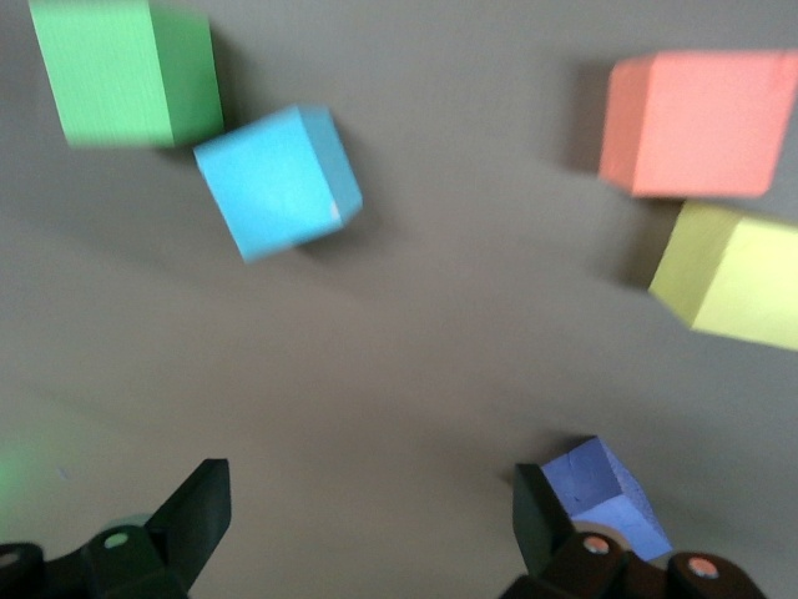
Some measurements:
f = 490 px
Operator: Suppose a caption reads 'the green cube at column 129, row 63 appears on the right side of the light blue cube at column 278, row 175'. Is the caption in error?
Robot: yes
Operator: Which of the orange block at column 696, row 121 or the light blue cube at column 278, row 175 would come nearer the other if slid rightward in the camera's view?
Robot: the light blue cube
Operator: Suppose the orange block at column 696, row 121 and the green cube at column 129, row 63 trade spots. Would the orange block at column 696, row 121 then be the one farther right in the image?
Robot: no
